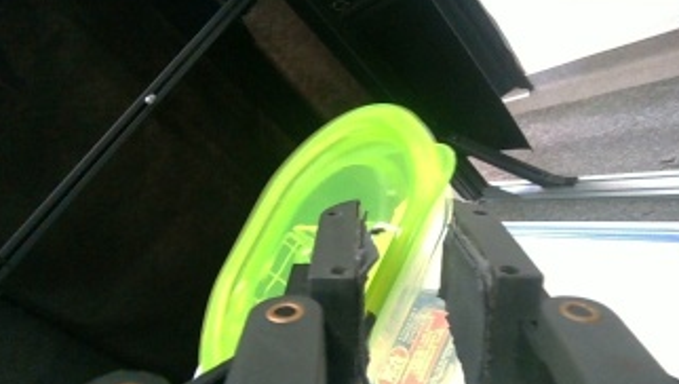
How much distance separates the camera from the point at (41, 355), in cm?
105.1 centimetres
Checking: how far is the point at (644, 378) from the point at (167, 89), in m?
1.178 metres
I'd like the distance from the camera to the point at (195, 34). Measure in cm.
123.0 centimetres
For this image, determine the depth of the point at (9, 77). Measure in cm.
101.0 centimetres
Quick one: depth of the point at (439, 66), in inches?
52.7 inches
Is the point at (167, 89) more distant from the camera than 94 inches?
No
